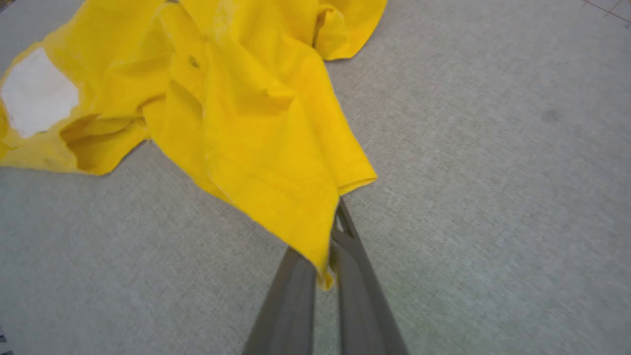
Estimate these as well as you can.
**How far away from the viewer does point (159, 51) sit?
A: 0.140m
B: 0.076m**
A

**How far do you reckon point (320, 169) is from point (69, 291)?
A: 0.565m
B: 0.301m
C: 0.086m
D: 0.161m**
D

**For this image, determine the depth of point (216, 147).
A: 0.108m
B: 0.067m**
A

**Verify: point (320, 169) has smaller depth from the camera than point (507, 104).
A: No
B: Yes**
B

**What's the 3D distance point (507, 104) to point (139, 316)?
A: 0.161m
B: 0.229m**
B

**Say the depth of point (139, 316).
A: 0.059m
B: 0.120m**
B

